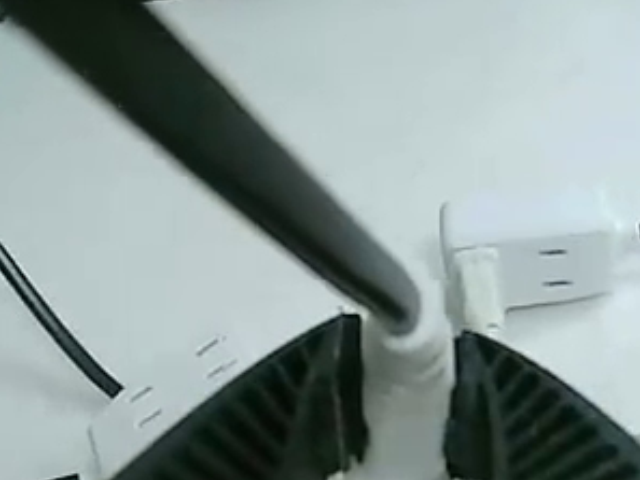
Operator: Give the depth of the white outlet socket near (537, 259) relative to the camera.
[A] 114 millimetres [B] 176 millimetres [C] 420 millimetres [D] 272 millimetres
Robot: [D] 272 millimetres
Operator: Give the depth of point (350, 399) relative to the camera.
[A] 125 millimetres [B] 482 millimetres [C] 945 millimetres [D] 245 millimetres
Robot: [A] 125 millimetres
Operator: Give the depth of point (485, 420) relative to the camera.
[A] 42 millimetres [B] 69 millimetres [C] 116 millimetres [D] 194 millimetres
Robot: [C] 116 millimetres
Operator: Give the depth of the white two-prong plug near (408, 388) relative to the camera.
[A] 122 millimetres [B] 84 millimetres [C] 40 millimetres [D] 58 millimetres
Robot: [A] 122 millimetres
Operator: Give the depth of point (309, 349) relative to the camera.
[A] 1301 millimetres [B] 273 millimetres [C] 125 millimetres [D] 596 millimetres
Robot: [C] 125 millimetres
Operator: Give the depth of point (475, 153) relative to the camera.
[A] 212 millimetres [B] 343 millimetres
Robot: [B] 343 millimetres
